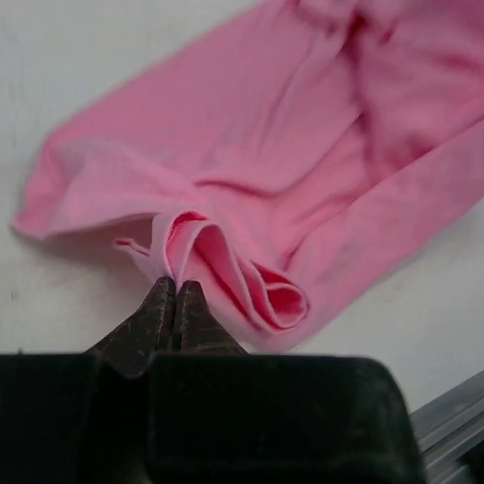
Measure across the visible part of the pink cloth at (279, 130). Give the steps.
Physical size ≈ 23.9 cm
Edges: (216, 28), (374, 282)
Size in the image = √((374 − 216)² + (282 − 28)²) = 299 px
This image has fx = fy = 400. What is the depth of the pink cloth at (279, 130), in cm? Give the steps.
Distance from the camera = focal length × physical size ÷ size in the image = 400 × 23.9 ÷ 299 = 32.0 cm
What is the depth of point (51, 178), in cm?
25.9
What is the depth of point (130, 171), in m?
0.24
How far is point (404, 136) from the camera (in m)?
0.32
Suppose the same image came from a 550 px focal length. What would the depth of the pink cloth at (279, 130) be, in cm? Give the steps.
Distance from the camera = focal length × physical size ÷ size in the image = 550 × 23.9 ÷ 299 = 44.0 cm
